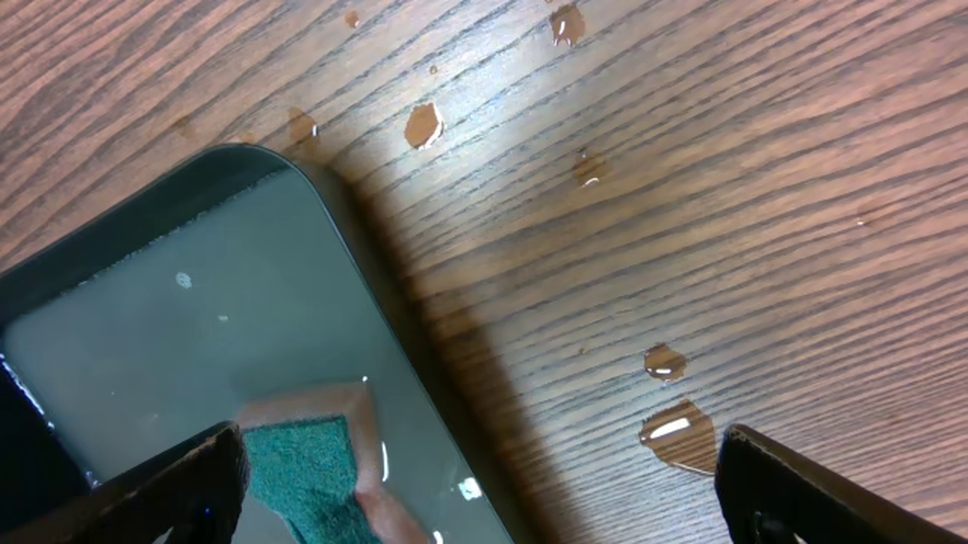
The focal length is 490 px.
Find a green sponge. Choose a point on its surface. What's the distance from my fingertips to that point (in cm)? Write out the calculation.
Where the fingertips would meet: pixel (478, 450), depth ≈ 9.5 cm
Green sponge: pixel (300, 451), depth ≈ 18.6 cm
Ahead = object depth - fingertip depth = 18.6 - 9.5 = 9.1 cm
Right of the fingertips ≈ -6.8 cm
Down from the fingertips ≈ 3.4 cm
Distance = √(ahead² + right² + down²) = √(9.1² + (-6.8)² + 3.4²) = 11.9 cm
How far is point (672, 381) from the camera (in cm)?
18.6
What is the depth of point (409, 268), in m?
0.184
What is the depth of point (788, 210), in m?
0.166
